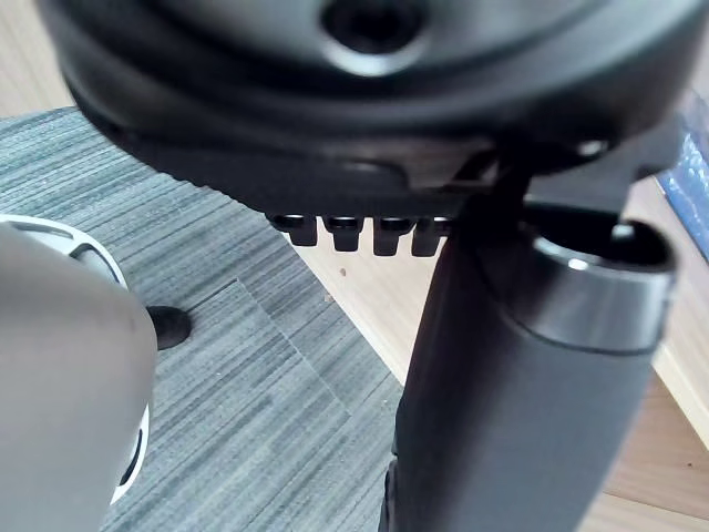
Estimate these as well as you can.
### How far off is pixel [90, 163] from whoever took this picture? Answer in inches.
20.2 in.

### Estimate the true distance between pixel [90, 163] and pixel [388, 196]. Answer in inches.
25.6 in.

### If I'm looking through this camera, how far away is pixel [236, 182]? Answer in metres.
0.061 m.

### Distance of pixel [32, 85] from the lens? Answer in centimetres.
42.0 cm.

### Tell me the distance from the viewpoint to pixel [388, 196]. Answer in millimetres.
63 mm.

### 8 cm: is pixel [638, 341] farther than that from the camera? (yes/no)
No.

